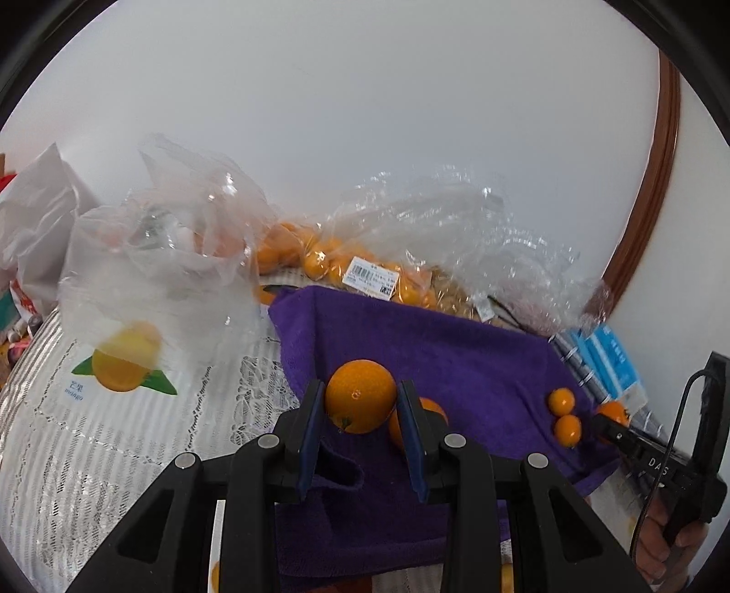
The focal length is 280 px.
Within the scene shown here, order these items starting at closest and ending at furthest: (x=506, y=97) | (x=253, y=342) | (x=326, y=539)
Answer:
(x=326, y=539)
(x=253, y=342)
(x=506, y=97)

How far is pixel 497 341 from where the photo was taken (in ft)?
0.987

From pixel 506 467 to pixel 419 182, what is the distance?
371 mm

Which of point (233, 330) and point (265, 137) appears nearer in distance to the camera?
point (233, 330)

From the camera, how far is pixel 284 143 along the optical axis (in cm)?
30.2

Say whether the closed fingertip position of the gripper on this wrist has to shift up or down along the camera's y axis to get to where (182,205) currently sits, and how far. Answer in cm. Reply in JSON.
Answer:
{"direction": "up", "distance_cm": 10.9}

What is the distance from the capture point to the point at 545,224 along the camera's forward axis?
0.423 m

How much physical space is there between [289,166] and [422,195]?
7.29 inches

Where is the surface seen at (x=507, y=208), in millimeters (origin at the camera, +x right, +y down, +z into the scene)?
(245, -180, 398)

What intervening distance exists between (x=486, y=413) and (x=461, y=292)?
16.9 cm

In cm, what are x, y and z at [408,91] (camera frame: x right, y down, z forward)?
(6.3, -29.7, 27.9)

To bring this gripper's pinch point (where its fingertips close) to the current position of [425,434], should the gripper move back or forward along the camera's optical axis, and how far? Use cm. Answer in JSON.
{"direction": "back", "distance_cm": 5.2}

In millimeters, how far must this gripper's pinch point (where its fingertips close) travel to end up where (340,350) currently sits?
96

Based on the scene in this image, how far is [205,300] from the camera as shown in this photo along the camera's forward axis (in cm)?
22.6

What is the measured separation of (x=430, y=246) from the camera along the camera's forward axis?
0.363m

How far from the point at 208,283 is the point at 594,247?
2.400 feet

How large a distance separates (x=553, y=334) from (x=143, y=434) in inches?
18.54

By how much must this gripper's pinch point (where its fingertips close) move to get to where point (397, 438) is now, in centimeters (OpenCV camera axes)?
(2.4, 4.3, 3.6)

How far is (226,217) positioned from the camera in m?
0.156

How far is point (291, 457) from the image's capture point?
0.231ft

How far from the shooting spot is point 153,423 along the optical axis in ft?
0.417

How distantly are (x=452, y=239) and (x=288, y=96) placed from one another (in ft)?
0.975

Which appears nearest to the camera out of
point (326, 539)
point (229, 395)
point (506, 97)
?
point (326, 539)

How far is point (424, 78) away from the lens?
26.8 centimetres

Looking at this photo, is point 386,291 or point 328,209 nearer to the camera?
point 386,291

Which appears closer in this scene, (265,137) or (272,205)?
(265,137)

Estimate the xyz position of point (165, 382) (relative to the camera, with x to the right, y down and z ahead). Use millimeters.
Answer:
(-132, 45, 152)
